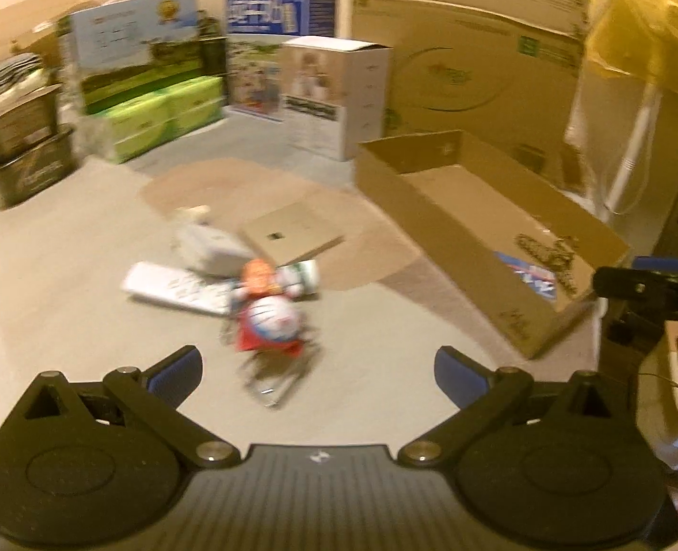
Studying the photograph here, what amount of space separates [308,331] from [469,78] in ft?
1.49

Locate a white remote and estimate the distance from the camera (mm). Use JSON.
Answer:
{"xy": [171, 287], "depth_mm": 309}

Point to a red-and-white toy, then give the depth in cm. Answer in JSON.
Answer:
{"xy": [271, 322], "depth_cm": 24.3}

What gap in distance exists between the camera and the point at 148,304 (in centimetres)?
31.2

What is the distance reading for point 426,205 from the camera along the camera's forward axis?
1.194 ft

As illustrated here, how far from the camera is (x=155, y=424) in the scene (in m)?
0.07

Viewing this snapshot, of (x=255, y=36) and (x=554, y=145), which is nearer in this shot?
(x=554, y=145)

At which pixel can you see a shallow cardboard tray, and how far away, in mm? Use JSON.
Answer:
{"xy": [424, 209], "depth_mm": 368}

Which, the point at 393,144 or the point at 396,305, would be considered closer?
the point at 396,305

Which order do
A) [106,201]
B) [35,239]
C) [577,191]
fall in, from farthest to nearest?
1. [577,191]
2. [106,201]
3. [35,239]

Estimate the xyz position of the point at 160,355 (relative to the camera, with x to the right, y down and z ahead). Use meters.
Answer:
(-0.153, 0.070, 0.274)

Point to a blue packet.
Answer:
(526, 274)

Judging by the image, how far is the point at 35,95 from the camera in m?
0.38

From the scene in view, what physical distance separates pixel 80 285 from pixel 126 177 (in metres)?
0.25

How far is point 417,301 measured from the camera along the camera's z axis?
343 mm

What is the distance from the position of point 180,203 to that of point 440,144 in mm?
404

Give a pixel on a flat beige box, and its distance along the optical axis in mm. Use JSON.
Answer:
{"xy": [291, 237], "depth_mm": 387}

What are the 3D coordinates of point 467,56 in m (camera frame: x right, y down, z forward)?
(0.204, -0.336, 0.449)

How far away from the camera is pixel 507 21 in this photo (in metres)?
0.38

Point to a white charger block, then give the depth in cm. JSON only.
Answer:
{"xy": [207, 249], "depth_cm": 29.9}

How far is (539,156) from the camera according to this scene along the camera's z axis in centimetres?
48.2

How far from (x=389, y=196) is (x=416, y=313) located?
6.31 inches

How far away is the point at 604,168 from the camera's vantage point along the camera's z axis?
812mm
